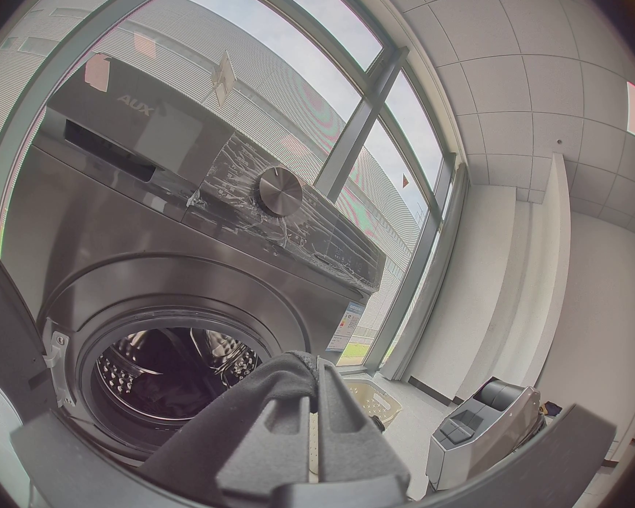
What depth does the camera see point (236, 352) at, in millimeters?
About 563mm.
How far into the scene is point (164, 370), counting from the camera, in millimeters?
342mm, roughly.
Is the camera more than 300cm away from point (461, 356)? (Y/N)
N
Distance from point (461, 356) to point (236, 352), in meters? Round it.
roughly 2.33m
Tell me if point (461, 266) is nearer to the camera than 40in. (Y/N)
N
